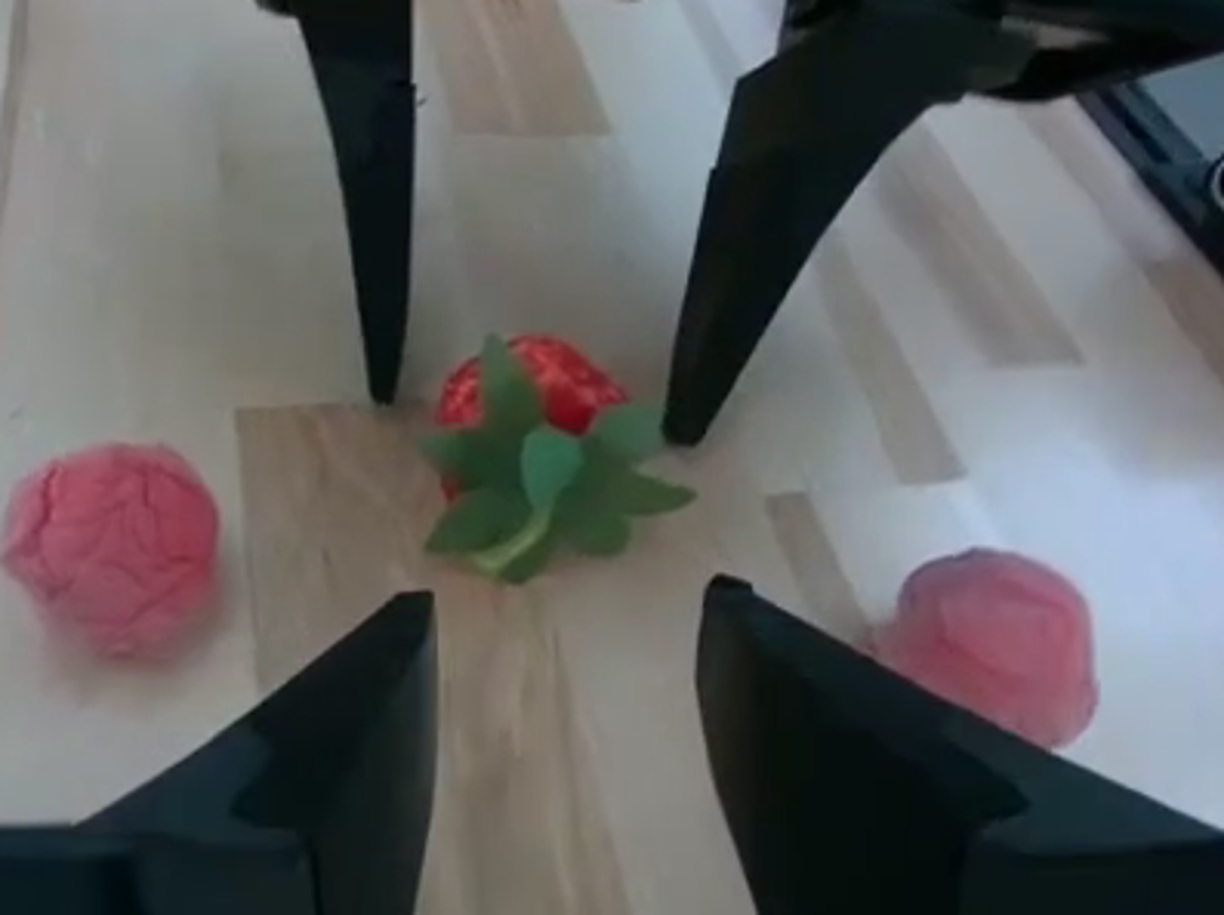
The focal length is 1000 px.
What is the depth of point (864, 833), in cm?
6.9
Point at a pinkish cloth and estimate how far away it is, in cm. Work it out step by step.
Position in the image: (112, 512)
Endpoints: (1, 540), (213, 557)
Apparent size = sqrt((213 - 1)^2 + (557 - 540)^2) = 213 px
Physical size ≈ 2.7 cm
Depth = focal length * physical size / apparent size = 1000 * 2.7 / 213 = 12.7 cm
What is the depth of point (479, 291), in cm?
19.8
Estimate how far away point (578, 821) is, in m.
0.140
